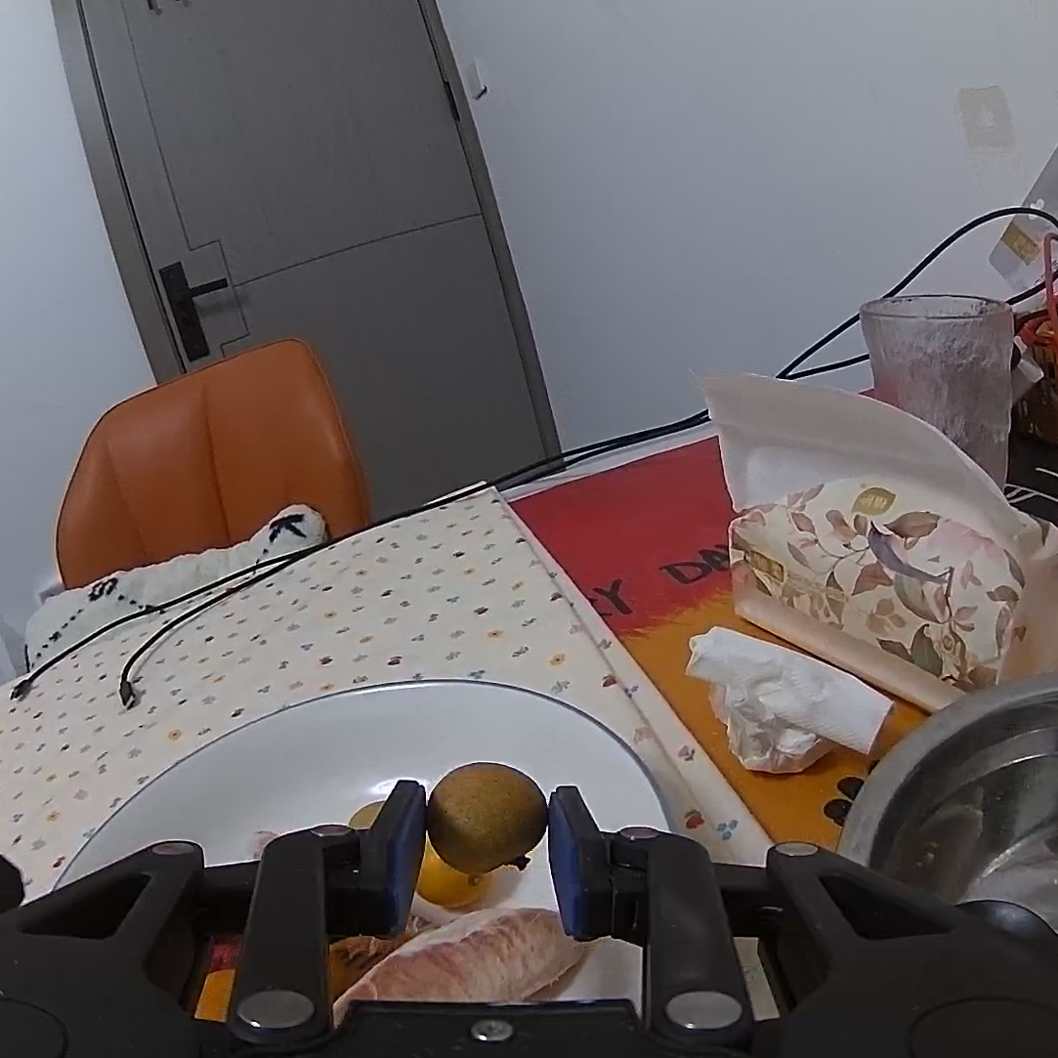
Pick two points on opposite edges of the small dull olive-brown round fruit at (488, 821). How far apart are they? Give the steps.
Real span ~ 2.0 cm
Opposite edges: (467, 765), (504, 864)
Span in pixels = sqrt((504 - 467)**2 + (864 - 765)**2) = 106 px
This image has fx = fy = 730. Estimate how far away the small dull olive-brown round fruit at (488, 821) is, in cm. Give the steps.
Distance = focal length * real span / span in pixels = 730 * 2.0 / 106 = 13.8 cm
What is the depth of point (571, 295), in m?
1.408
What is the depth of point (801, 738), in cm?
22.4
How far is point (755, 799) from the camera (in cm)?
23.1
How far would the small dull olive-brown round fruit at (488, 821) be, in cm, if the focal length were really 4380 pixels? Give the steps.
Distance = focal length * real span / span in pixels = 4380 * 2.0 / 106 = 82.6 cm
